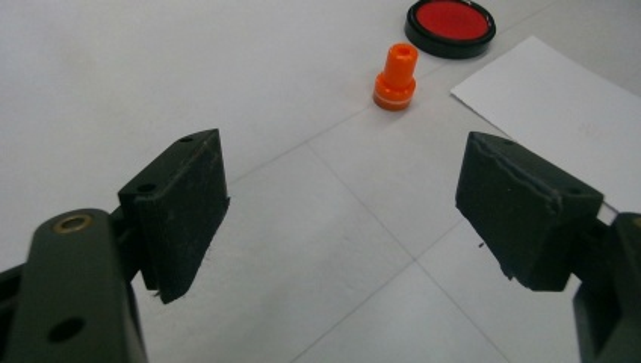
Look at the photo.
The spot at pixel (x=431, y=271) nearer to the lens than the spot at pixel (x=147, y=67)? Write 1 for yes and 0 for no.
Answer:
1
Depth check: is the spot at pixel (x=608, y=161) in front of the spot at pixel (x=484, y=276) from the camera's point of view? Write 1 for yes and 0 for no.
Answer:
0
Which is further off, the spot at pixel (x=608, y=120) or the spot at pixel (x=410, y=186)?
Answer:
the spot at pixel (x=608, y=120)
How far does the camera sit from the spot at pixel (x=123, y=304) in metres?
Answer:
0.051 meters
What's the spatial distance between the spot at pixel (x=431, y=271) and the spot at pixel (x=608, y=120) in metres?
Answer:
0.173 meters
